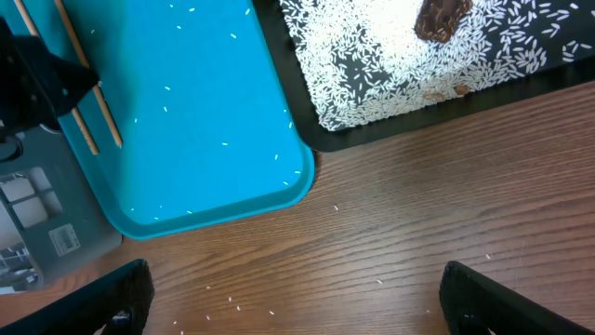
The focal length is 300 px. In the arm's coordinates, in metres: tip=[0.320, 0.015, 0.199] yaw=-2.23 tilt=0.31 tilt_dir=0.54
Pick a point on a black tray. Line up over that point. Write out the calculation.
Black tray: at (559, 78)
Going straight down, the gripper lands at: (357, 142)
Gap right in the image ≈ 0.140 m
Gap up in the image ≈ 0.055 m
Image right, in the arm's axes = (cos(yaw), sin(yaw)) = (cos(-2.23), sin(-2.23)) = (-0.612, -0.790)
Image up, in the arm's axes = (-sin(yaw), cos(yaw)) = (0.790, -0.612)
Move = gap right × image right + gap up × image up = 0.140 × (-0.612, -0.790) + 0.055 × (0.790, -0.612) = (-0.042, -0.144) m
Goal = tip + move = (0.320, 0.015) + (-0.042, -0.144) = (0.278, -0.129) m
Length of the move = √((-0.042)² + (-0.144)²) = 0.150 m
Lined up already (within 0.02 m)? 0.150 ≥ 0.02, so no
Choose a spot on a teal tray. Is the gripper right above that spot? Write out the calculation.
Teal tray: at (211, 164)
Going straight down, the gripper lands at: (357, 142)
Gap right in the image ≈ -0.160 m
Gap up in the image ≈ -0.040 m
Image right, in the arm's axes = (cos(yaw), sin(yaw)) = (cos(-2.23), sin(-2.23)) = (-0.612, -0.790)
Image up, in the arm's axes = (-sin(yaw), cos(yaw)) = (0.790, -0.612)
Move = gap right × image right + gap up × image up = -0.160 × (-0.612, -0.790) + (-0.040) × (0.790, -0.612) = (0.066, 0.151) m
Goal = tip + move = (0.320, 0.015) + (0.066, 0.151) = (0.386, 0.166) m
Length of the move = √(0.066² + 0.151²) = 0.165 m
Lined up (within 0.02 m)? 0.165 ≥ 0.02, so no
